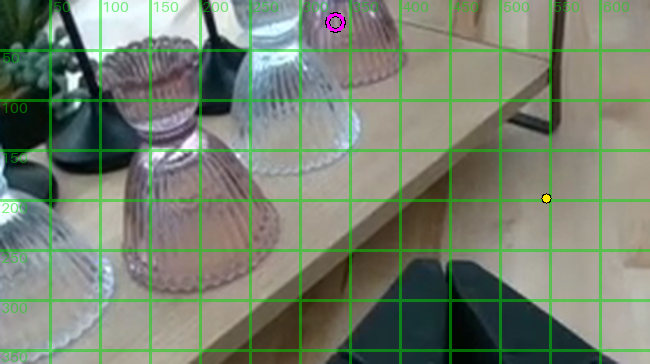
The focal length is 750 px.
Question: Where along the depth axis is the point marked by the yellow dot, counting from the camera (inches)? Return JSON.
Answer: {"estimate_in": 16.0}

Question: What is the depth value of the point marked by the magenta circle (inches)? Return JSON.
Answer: {"estimate_in": 17.0}

